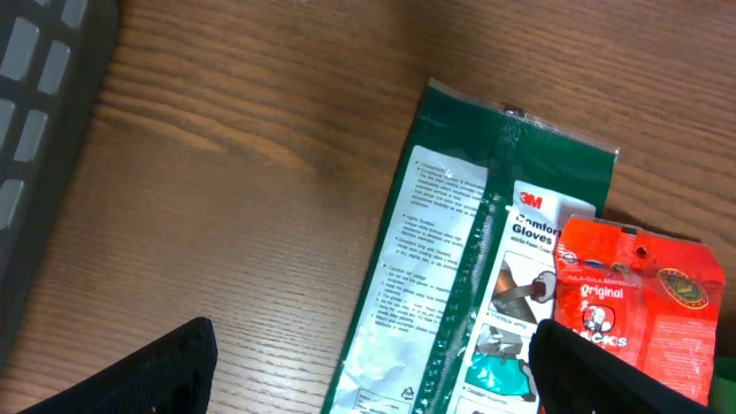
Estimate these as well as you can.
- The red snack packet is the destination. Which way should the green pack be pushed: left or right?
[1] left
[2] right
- [2]
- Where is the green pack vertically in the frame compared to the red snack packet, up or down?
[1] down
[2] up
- [2]
